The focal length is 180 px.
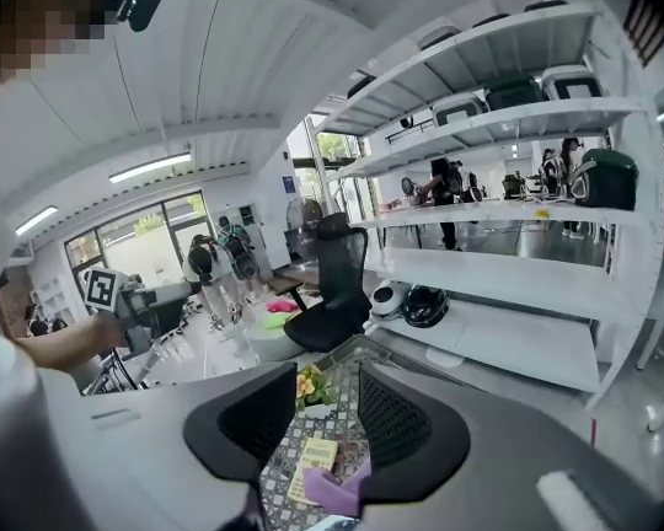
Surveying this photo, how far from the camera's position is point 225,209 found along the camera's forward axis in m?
3.528

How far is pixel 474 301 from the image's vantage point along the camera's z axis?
1.361m

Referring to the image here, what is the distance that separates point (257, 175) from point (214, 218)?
4.732ft

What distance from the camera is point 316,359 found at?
148.0cm

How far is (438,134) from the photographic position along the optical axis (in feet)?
2.341

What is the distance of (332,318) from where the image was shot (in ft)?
4.109

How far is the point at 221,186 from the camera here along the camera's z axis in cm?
352.8

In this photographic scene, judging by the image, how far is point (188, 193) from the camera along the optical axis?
335.3 centimetres

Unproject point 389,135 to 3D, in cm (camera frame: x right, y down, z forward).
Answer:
(221.6, -500.9, 620.5)

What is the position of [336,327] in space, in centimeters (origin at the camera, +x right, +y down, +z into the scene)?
(2.9, 39.6, 113.5)

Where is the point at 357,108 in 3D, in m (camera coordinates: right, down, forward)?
(0.185, -1.113, 1.091)

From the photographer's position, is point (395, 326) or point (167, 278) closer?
point (395, 326)

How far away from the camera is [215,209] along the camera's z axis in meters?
3.495

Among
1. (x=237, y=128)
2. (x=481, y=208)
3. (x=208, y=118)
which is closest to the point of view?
(x=481, y=208)

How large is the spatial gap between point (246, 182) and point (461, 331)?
15.170ft

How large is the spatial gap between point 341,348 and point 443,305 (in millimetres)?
1048

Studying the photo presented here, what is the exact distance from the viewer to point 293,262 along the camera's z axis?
14.283 ft

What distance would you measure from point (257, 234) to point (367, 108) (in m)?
3.326

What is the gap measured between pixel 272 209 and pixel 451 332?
4245 millimetres

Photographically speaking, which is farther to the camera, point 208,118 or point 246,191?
point 246,191

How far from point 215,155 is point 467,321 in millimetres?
4427

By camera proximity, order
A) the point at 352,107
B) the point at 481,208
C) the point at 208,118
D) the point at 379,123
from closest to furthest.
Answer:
1. the point at 481,208
2. the point at 352,107
3. the point at 379,123
4. the point at 208,118

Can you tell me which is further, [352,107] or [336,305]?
[352,107]
